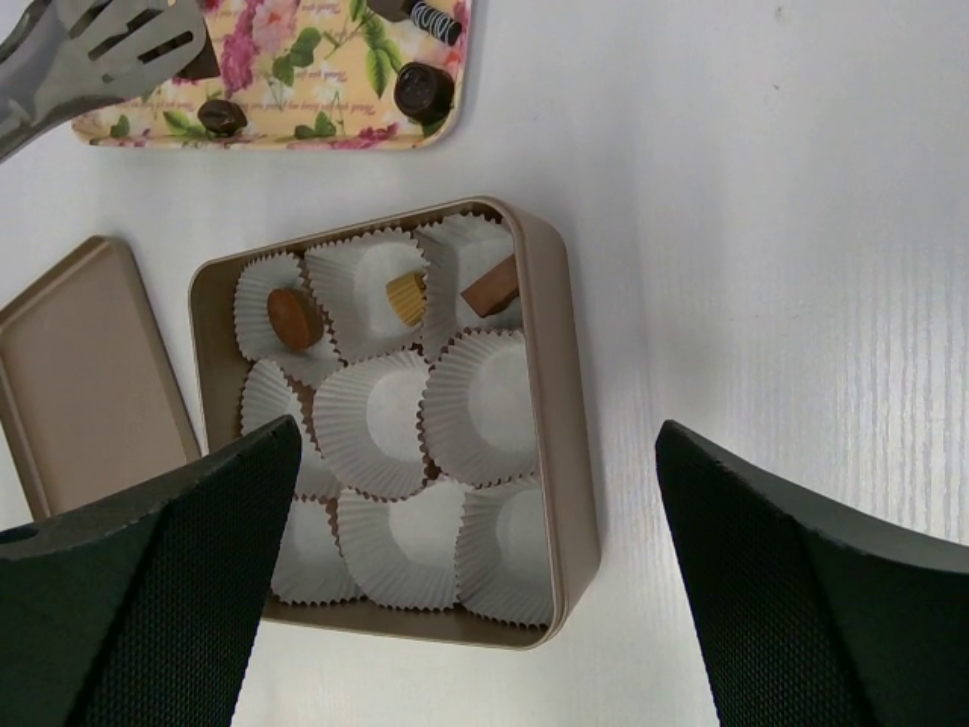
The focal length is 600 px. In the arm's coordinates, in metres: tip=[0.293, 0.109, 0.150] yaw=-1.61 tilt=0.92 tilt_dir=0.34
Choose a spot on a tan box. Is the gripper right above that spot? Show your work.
Tan box: pixel (539, 250)
Spot straight below the gripper: (609, 392)
Offset right in the picture: about -0.020 m
Offset up in the picture: about 0.060 m
Picture right, in the arm's axes = (cos(yaw), sin(yaw)) = (cos(-1.61), sin(-1.61)) = (-0.039, -0.999)
Picture up, in the arm's axes = (-sin(yaw), cos(yaw)) = (0.999, -0.039)
Move = offset right * picture right + offset up * picture up = -0.020 * (-0.039, -0.999) + 0.060 * (0.999, -0.039) = (0.061, 0.018) m
Goal = tip + move = (0.293, 0.109) + (0.061, 0.018) = (0.354, 0.127) m
Distance to move = sqrt(0.061^2 + 0.018^2) = 0.064 m
Lined up (within 0.02 m)? 0.064 >= 0.02, so no
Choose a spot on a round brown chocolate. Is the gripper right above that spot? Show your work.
Round brown chocolate: pixel (294, 314)
Spot straight below the gripper: (609, 392)
Offset right in the picture: about -0.167 m
Offset up in the picture: about 0.037 m
Picture right, in the arm's axes = (cos(yaw), sin(yaw)) = (cos(-1.61), sin(-1.61)) = (-0.039, -0.999)
Picture up, in the arm's axes = (-sin(yaw), cos(yaw)) = (0.999, -0.039)
Move = offset right * picture right + offset up * picture up = -0.167 * (-0.039, -0.999) + 0.037 * (0.999, -0.039) = (0.043, 0.165) m
Goal = tip + move = (0.293, 0.109) + (0.043, 0.165) = (0.336, 0.274) m
Distance to move = sqrt(0.043^2 + 0.165^2) = 0.171 m
Lined up (within 0.02 m)? 0.171 >= 0.02, so no
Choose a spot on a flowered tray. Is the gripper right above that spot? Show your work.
Flowered tray: pixel (311, 67)
Spot straight below the gripper: (609, 392)
Offset right in the picture: about -0.166 m
Offset up in the picture: about 0.173 m
Picture right, in the arm's axes = (cos(yaw), sin(yaw)) = (cos(-1.61), sin(-1.61)) = (-0.039, -0.999)
Picture up, in the arm's axes = (-sin(yaw), cos(yaw)) = (0.999, -0.039)
Move = offset right * picture right + offset up * picture up = -0.166 * (-0.039, -0.999) + 0.173 * (0.999, -0.039) = (0.179, 0.159) m
Goal = tip + move = (0.293, 0.109) + (0.179, 0.159) = (0.472, 0.268) m
Distance to move = sqrt(0.179^2 + 0.159^2) = 0.239 m
Lined up (within 0.02 m)? 0.239 >= 0.02, so no
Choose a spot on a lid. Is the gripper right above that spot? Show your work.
Lid: pixel (96, 423)
Spot straight below the gripper: (609, 392)
Offset right in the picture: about -0.377 m
Offset up in the picture: about -0.041 m
Picture right, in the arm's axes = (cos(yaw), sin(yaw)) = (cos(-1.61), sin(-1.61)) = (-0.039, -0.999)
Picture up, in the arm's axes = (-sin(yaw), cos(yaw)) = (0.999, -0.039)
Move = offset right * picture right + offset up * picture up = -0.377 * (-0.039, -0.999) + (-0.041) * (0.999, -0.039) = (-0.026, 0.378) m
Goal = tip + move = (0.293, 0.109) + (-0.026, 0.378) = (0.267, 0.487) m
Distance to move = sqrt((-0.026)^2 + 0.378^2) = 0.379 m
Lined up (within 0.02 m)? 0.379 >= 0.02, so no
